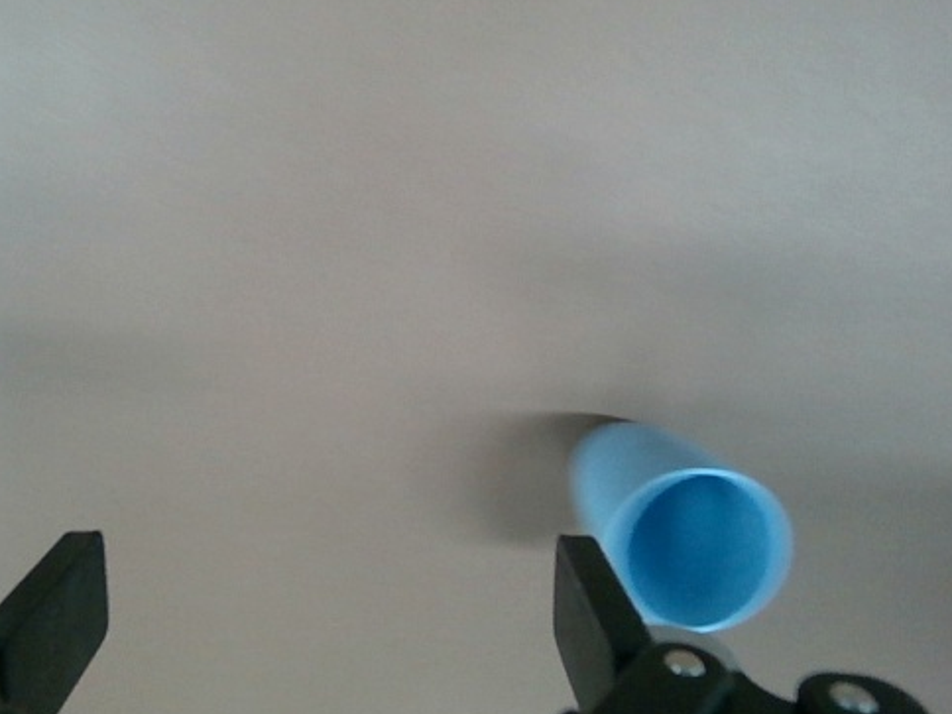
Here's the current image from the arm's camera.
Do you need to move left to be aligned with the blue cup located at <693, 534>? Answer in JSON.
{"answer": false}
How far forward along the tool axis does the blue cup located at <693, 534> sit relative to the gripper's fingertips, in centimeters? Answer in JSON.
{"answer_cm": 22}
